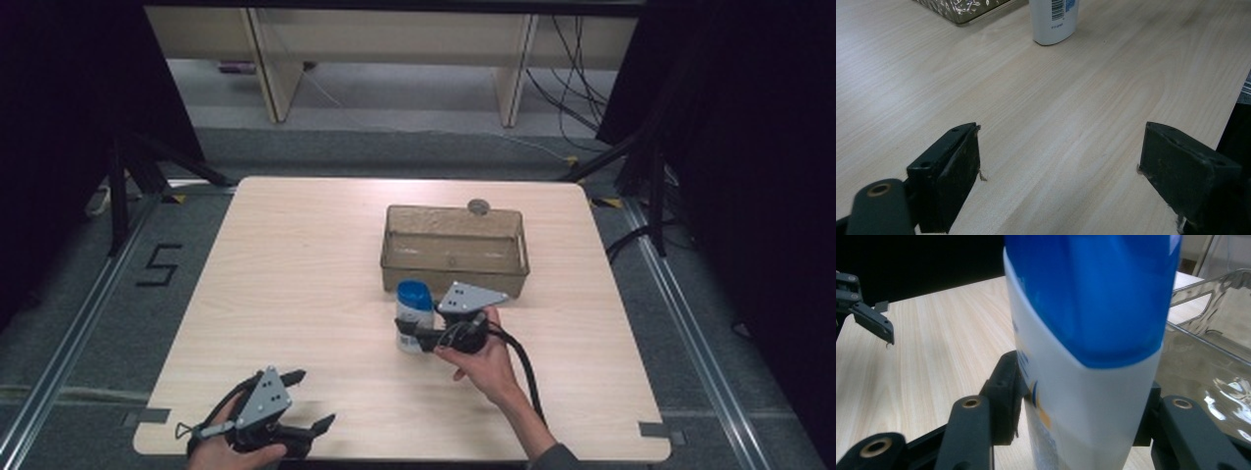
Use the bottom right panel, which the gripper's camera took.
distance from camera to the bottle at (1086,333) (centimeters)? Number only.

3.6

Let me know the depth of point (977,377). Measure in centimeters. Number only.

23.0

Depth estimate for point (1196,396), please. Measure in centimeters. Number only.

14.9

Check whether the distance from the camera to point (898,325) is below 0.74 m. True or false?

true

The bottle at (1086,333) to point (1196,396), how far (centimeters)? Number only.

15.5

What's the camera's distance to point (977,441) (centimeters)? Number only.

5.3

